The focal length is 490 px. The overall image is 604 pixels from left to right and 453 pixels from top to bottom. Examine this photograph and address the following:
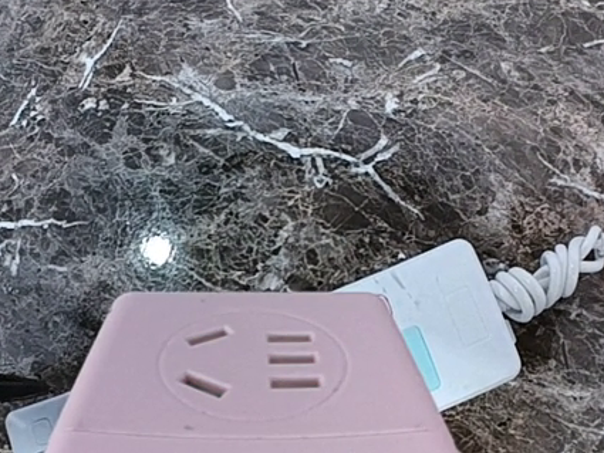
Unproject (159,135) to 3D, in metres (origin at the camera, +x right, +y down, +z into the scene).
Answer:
(-0.097, -0.064, 0.324)

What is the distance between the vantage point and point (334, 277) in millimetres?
281

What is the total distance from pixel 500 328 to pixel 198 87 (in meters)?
0.25

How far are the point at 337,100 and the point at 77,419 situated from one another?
282 millimetres

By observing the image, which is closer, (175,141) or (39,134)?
(175,141)

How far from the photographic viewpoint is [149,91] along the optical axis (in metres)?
0.34

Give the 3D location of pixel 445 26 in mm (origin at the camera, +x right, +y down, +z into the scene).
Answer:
(104, -143, 320)

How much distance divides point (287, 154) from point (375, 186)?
59 mm

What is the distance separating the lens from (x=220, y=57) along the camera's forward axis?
336mm

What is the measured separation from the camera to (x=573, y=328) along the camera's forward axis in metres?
0.25

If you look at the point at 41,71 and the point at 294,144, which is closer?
the point at 294,144

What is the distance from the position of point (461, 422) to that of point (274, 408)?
0.22 m

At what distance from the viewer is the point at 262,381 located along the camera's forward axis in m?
0.07

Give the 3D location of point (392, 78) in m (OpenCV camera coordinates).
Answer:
(0.062, -0.099, 0.313)

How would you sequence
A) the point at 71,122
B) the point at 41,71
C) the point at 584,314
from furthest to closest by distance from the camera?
the point at 41,71, the point at 71,122, the point at 584,314

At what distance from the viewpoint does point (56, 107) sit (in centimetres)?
34.8

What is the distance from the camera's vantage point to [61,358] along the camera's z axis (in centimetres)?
28.8

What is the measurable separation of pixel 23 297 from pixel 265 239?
18.1 cm

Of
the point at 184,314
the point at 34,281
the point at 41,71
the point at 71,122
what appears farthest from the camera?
the point at 41,71

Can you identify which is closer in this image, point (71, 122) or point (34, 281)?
point (34, 281)

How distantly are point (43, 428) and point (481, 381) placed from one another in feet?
0.82

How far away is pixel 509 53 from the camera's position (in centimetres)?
30.8

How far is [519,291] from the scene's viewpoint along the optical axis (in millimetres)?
235
